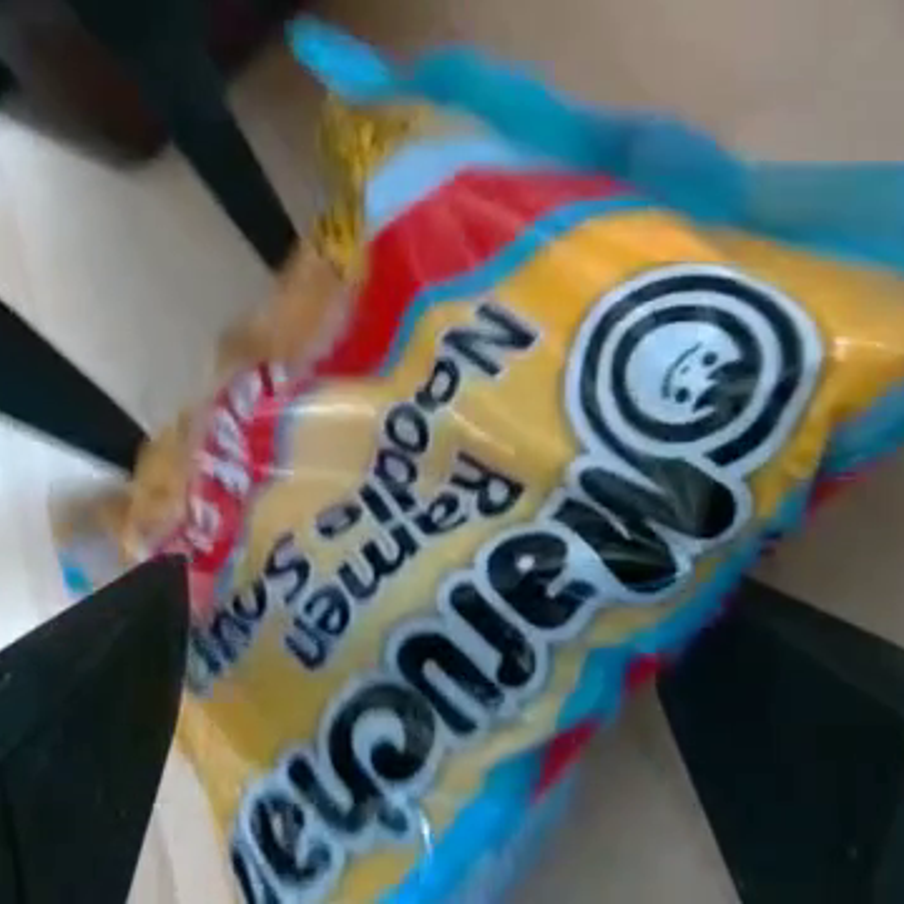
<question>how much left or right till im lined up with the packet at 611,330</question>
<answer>Right 1.5 centimetres</answer>
